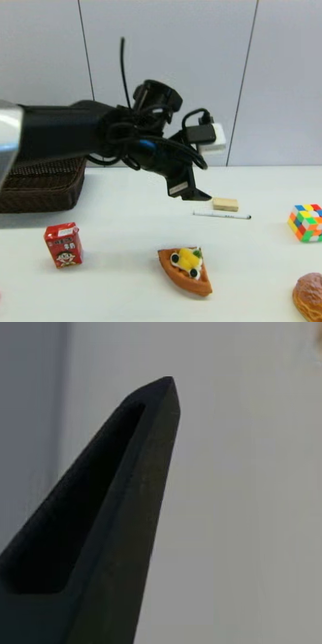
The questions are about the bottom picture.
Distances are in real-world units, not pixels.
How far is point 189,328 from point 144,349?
3.1cm

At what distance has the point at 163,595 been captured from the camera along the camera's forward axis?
0.331m

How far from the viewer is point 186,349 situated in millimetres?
326

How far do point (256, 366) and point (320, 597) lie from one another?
0.112 meters

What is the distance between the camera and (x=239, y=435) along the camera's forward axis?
0.303 meters

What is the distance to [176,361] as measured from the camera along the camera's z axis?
330 millimetres

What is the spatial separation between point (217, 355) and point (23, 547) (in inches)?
9.37

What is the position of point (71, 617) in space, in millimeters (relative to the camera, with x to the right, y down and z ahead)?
(-9, 15, 78)

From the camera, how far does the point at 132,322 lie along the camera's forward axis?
35.1 cm

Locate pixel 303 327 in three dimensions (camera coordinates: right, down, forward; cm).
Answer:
(6.4, -7.2, 28.1)

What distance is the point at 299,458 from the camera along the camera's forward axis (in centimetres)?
28.1

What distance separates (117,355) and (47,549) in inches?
10.92

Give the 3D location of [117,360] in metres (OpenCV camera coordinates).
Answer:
(-0.022, -0.067, 0.357)

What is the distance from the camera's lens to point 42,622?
0.256 feet

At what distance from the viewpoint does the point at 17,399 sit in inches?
13.85

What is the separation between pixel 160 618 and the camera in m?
0.331
